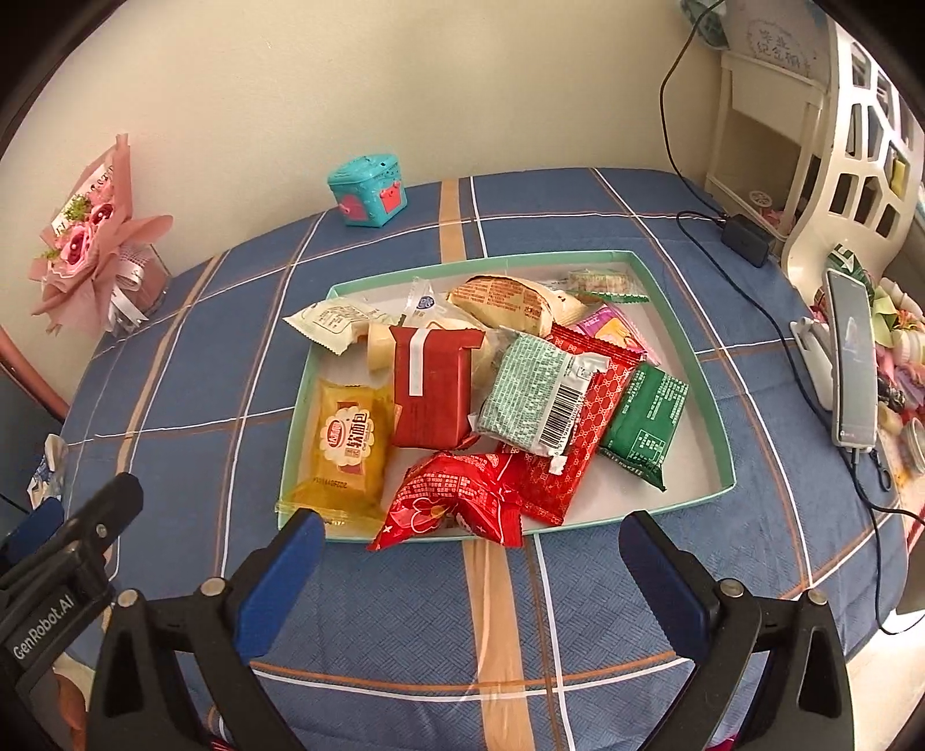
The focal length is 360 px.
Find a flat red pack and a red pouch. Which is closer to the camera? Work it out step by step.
Flat red pack: pixel (590, 416), depth ~ 20.0 cm
Red pouch: pixel (457, 512), depth ~ 17.1 cm
Depths: 17.1 < 20.0
Closer: red pouch
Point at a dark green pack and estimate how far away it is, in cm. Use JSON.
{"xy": [645, 425], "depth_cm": 20.0}
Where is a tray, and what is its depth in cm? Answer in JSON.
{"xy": [683, 345], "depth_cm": 23.2}
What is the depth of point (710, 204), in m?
0.385
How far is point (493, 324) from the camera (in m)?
0.264
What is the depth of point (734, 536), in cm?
17.6
